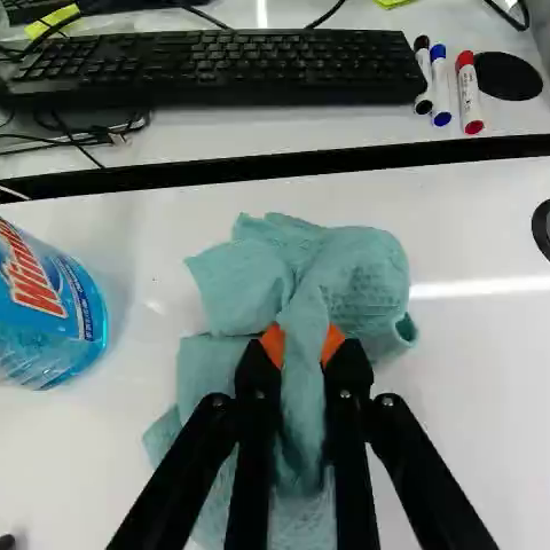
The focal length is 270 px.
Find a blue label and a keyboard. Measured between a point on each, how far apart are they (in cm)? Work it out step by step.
Blue label: pixel (6, 277), depth ≈ 14.2 cm
Keyboard: pixel (196, 68), depth ≈ 27.9 cm
Gap in the image plane ≈ 22.6 cm
Depth gap = 27.9 − 14.2 = 13.7 cm
Distance = √(gap in the image plane² + depth gap²) = √(22.6² + 13.7²) = 26.4 cm
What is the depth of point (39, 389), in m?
0.18
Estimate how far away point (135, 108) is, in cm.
28.6
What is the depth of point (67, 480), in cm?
17.9
